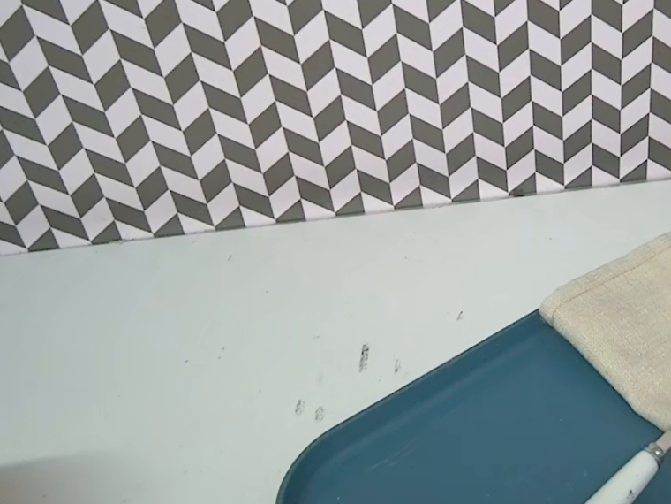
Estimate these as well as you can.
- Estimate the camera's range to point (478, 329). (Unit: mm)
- 356mm
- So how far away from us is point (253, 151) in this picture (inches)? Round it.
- 21in
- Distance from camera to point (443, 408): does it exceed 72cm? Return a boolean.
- False
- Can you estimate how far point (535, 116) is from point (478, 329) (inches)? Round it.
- 8in
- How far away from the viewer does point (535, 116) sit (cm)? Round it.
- 47cm
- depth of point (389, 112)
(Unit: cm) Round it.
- 49cm
